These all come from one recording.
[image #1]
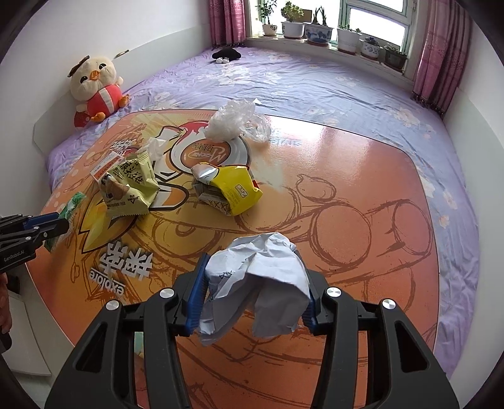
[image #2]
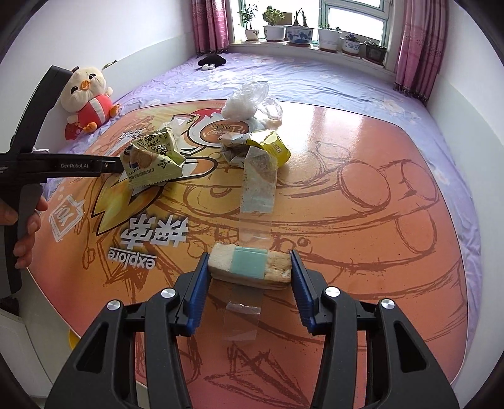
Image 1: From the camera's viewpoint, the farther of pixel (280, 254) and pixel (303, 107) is pixel (303, 107).
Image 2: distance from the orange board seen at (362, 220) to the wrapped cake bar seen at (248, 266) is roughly 102 mm
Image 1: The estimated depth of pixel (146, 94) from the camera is 891 mm.
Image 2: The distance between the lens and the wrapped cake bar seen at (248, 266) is 105 mm.
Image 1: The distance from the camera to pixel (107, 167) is 200 mm.
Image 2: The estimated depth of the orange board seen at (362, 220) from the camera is 141 mm.
